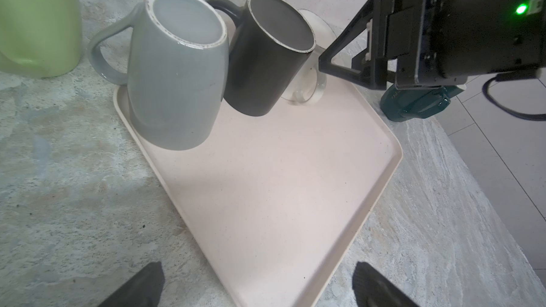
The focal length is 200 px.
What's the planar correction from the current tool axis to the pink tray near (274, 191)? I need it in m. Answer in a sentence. To line the gripper up with the pink tray near (274, 191) in its own frame, it should move 0.021 m right and 0.049 m down.
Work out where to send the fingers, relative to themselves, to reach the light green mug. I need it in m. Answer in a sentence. Along the gripper's own axes, the light green mug is offset from the fingertips by 0.146 m left, 0.109 m up and 0.098 m forward.
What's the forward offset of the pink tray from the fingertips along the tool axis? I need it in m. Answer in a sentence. In the gripper's forward direction, the gap from the tips to the pink tray measures 0.127 m.
